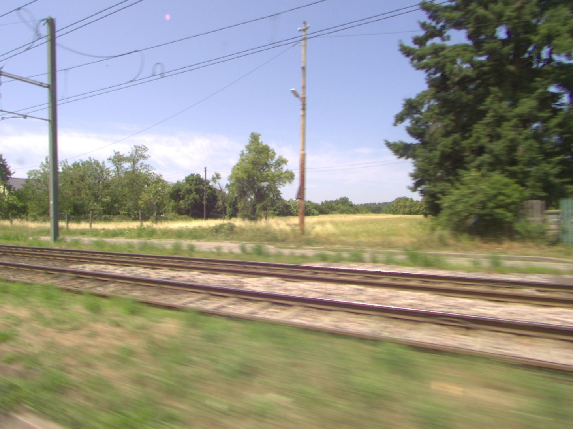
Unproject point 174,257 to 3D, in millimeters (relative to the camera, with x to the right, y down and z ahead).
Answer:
(-3724, 1373, 12584)

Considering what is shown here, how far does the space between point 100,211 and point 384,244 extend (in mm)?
59771

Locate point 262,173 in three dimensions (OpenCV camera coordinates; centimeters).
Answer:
(-301, -469, 4622)

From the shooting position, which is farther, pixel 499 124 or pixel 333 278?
pixel 499 124

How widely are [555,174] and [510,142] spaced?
7.58 ft

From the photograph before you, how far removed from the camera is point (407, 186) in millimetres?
22663

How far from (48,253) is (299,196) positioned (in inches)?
468

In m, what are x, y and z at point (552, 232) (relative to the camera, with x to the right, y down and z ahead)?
(10.26, 0.69, 15.78)

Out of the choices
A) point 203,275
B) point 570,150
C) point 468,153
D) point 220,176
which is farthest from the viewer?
point 220,176

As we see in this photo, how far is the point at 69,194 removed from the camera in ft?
188

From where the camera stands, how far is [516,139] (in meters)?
19.0

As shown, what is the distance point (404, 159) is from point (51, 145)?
20.0m

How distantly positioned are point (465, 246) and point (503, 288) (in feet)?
28.1

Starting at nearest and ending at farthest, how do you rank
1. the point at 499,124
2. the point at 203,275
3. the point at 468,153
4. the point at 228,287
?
the point at 228,287
the point at 203,275
the point at 499,124
the point at 468,153

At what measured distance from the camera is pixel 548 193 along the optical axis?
63.1 ft

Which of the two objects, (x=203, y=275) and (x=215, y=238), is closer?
(x=203, y=275)

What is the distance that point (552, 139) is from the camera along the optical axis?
19.6m

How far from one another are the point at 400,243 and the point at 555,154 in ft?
29.7

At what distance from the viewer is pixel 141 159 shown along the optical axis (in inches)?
2677

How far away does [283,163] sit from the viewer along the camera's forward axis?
44.2 m

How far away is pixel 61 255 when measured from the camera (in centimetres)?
1313

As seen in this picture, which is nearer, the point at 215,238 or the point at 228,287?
the point at 228,287

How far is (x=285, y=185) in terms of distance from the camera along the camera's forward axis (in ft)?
138
